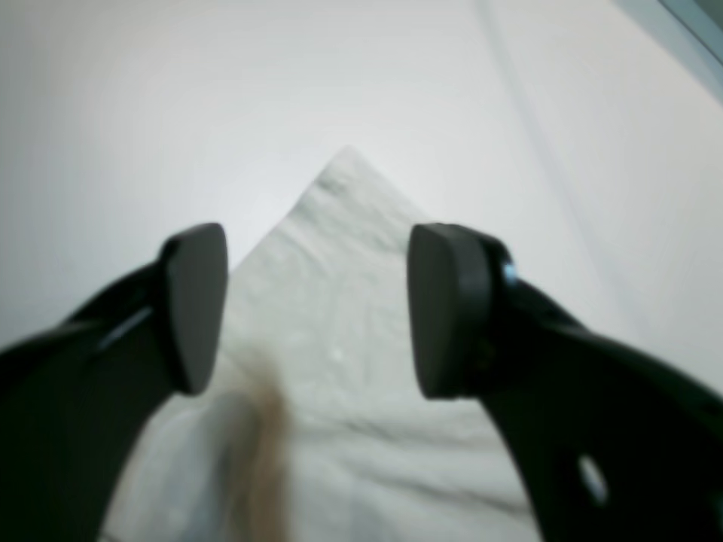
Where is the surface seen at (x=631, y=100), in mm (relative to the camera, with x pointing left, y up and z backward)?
(-221, 141, -360)

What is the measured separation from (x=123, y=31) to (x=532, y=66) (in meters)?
0.288

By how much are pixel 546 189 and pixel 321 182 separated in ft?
0.525

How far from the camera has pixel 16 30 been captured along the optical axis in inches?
7.77

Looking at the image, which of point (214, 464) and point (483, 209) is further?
point (483, 209)

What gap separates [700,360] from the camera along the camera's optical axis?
297 millimetres

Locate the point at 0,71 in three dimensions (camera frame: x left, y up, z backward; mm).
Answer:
(182, 101, -188)

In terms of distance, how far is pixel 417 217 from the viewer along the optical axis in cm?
24.9

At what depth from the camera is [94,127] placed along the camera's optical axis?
19.7cm

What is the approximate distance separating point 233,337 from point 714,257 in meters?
0.361

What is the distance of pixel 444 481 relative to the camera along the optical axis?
0.682 feet

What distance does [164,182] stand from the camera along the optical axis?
201 millimetres

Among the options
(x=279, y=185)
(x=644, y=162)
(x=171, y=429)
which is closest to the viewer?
(x=171, y=429)

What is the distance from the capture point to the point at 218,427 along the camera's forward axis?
17.7cm

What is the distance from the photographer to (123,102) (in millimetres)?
206

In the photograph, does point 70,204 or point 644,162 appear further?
point 644,162

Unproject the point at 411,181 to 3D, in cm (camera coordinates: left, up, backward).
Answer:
(-3.0, 5.5, -25.6)

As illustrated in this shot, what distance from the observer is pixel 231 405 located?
182 mm

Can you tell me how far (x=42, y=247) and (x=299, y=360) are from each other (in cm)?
12.9

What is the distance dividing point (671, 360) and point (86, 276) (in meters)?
0.351

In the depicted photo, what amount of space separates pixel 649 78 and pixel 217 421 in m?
0.440

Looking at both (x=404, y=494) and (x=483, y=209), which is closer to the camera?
(x=404, y=494)

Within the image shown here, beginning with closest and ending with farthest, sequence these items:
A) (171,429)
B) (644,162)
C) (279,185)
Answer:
(171,429) → (279,185) → (644,162)
